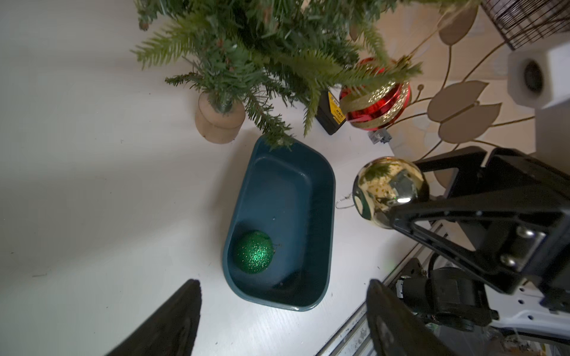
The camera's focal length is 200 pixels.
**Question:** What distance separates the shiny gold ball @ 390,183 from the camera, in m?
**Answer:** About 0.163 m.

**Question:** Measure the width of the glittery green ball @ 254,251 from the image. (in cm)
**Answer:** 5.3 cm

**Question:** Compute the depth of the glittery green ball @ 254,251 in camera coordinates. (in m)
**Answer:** The depth is 0.272 m.

